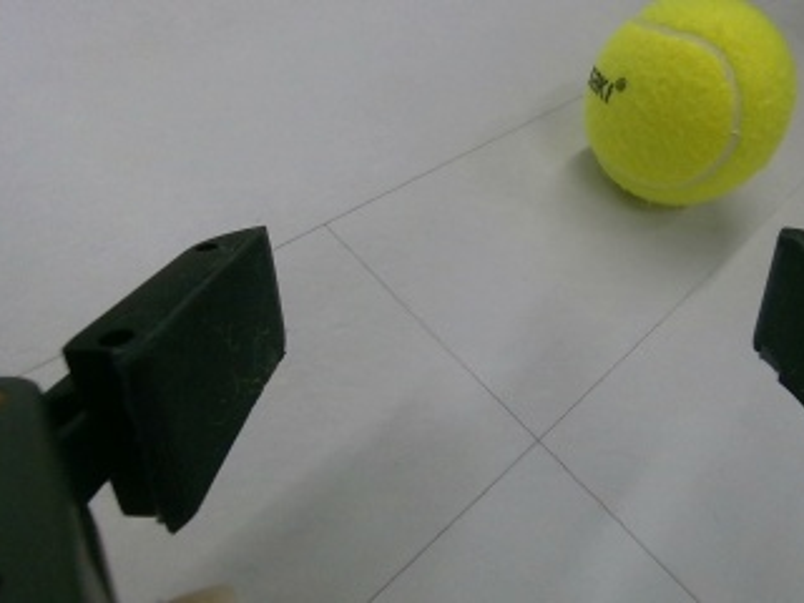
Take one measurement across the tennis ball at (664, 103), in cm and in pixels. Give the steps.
Actual span ≈ 6.1 cm
Edge pixels: (586, 103), (792, 103)
Span in pixels = 792 − 586 = 206 px
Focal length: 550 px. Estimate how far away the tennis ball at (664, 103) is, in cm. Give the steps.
Distance from the camera = focal length × actual span ÷ span in pixels = 550 × 6.1 ÷ 206 = 16.3 cm
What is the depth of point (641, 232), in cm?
19.0
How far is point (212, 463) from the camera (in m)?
0.075
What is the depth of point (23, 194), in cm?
15.6
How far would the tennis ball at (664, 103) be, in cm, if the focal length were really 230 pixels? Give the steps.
Distance from the camera = focal length × actual span ÷ span in pixels = 230 × 6.1 ÷ 206 = 6.8 cm
